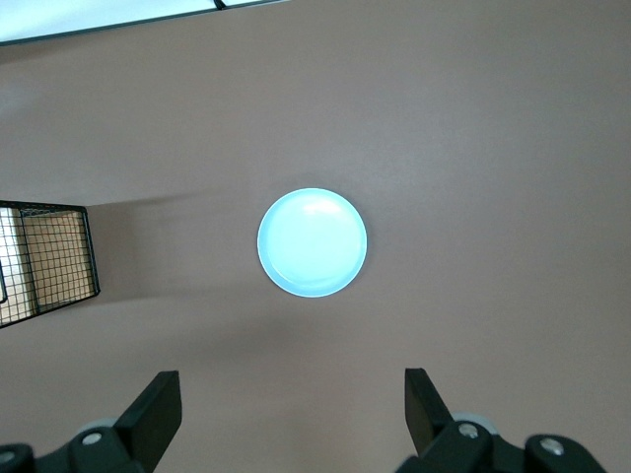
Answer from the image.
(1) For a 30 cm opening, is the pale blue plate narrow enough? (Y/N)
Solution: Y
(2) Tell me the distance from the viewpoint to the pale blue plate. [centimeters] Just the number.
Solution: 66.4
